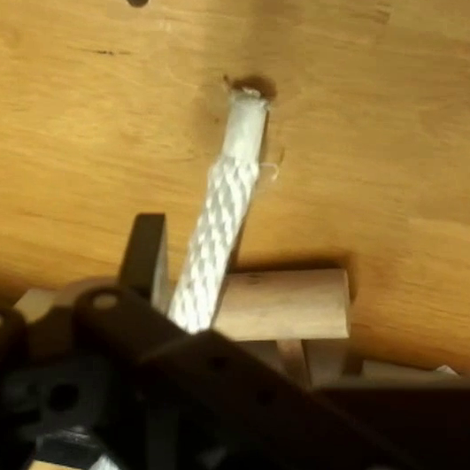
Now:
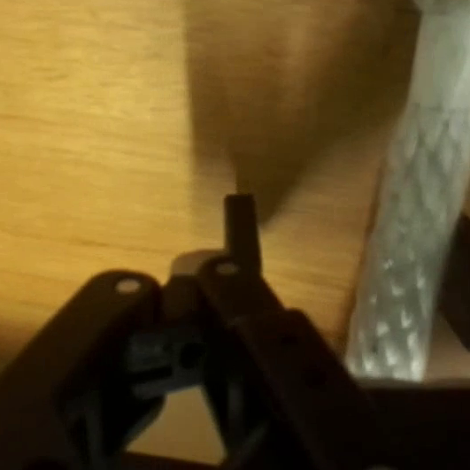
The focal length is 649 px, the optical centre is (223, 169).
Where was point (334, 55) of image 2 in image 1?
[186, 117]
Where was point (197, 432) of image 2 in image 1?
hidden
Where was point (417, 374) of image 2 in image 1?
[218, 305]
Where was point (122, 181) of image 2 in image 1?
[55, 176]
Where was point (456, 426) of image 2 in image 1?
on the gripper
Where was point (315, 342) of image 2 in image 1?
on the gripper
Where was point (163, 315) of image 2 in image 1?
on the gripper
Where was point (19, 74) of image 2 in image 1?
out of view
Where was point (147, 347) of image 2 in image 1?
on the gripper
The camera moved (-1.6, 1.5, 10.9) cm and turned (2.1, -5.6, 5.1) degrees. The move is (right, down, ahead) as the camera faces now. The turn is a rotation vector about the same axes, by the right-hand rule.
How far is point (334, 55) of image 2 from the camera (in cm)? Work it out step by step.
Same point in image 1: (186, 117)
Lens distortion: small
With the camera's turn undone = (186, 117) rotated by (-2.1, 5.6, -5.1) degrees = (246, 142)
Parallax in x = 246 − 334 = -88 px
Pixels from centre = 246 − 223 = 23 px
Depth = (focal length × move right − pixels from centre × move ahead) / parallax = (649 × (-1.6) − 23 × 10.9) / (-88) = (-1038.4 − 250.7) / (-88) = -1289.1 / (-88) = 14.6 cm
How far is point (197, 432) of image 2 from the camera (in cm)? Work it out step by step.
Same point in image 1: hidden, so can't triangulate
Depth ≈ 22.9 cm
